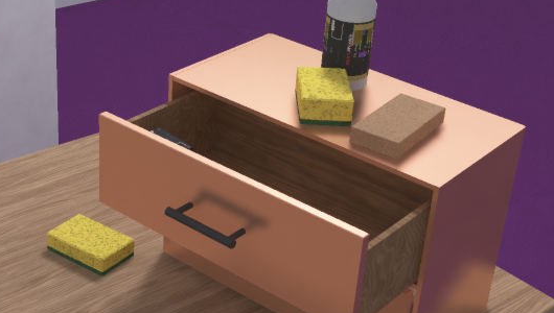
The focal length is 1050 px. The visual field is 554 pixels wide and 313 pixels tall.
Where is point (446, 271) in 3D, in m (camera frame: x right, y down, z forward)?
(0.210, 0.143, 1.302)

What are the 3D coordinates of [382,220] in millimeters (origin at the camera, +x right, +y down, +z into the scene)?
(137, 84, 1365)

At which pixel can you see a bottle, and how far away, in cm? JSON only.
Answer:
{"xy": [350, 26], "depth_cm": 135.4}

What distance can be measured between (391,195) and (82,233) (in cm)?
46.4

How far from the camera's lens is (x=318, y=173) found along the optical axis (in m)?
1.407

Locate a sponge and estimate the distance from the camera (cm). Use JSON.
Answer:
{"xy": [323, 96], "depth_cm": 129.3}

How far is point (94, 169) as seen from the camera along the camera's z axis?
1730mm

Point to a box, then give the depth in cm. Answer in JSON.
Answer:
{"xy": [397, 125], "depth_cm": 126.9}

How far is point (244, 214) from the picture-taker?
1.199 metres

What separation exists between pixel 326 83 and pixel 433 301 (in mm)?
302

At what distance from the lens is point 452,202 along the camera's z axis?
1235mm

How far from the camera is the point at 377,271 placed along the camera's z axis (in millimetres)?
1164

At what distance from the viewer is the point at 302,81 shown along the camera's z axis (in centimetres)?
132.6

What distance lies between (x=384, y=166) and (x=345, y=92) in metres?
0.129

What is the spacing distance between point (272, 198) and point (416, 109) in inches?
10.17

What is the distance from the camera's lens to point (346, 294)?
1141 mm

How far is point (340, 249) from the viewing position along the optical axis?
1.124 metres
